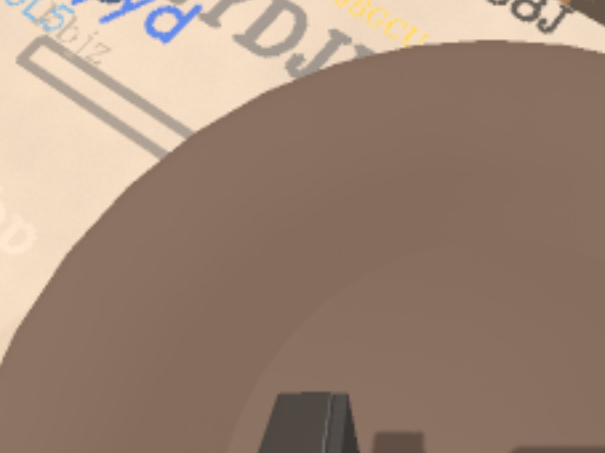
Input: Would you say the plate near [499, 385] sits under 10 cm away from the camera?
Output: no
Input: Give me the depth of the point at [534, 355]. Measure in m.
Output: Its depth is about 0.207 m.
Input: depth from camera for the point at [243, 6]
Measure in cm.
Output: Looks like 26.2 cm.
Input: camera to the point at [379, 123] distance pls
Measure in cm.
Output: 22.3 cm or so.
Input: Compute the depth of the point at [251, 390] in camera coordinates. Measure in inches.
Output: Roughly 8.4 in.
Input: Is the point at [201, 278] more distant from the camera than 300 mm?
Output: no
